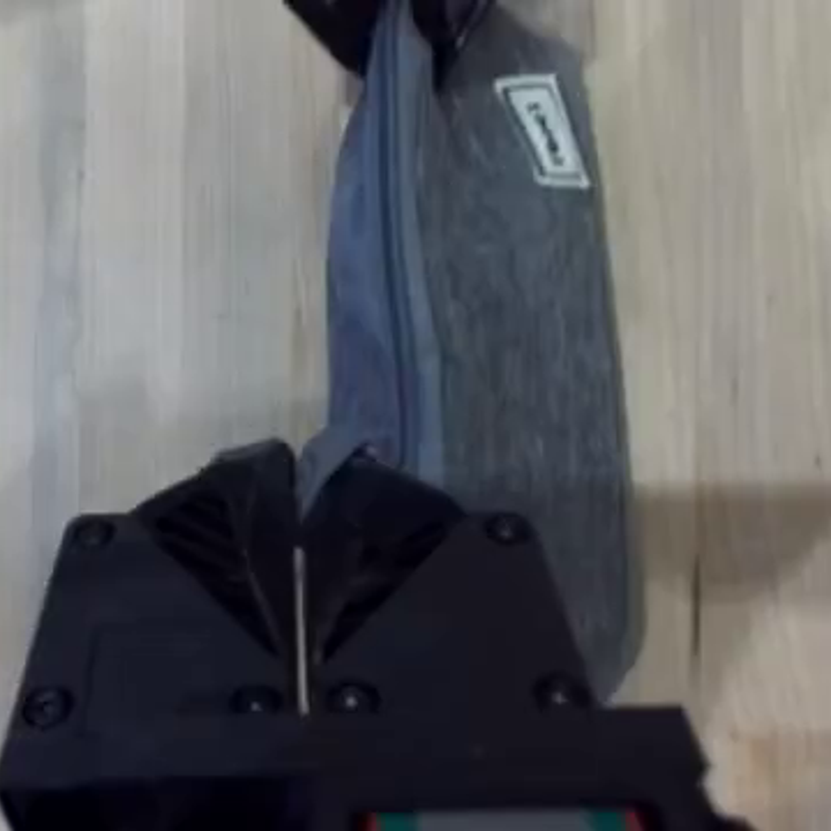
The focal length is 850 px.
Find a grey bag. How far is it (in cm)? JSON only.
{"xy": [476, 377], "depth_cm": 20.9}
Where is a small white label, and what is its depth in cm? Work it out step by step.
Pixel: (527, 91)
Endpoints: (524, 76), (561, 188)
Span in pixels = √((561 − 524)² + (188 − 76)²) = 118 px
Actual span ≈ 3.5 cm
Depth = focal length × actual span / span in pixels = 850 × 3.5 / 118 = 25.2 cm
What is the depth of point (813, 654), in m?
0.253
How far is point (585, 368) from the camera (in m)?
0.232
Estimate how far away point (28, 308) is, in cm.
35.2
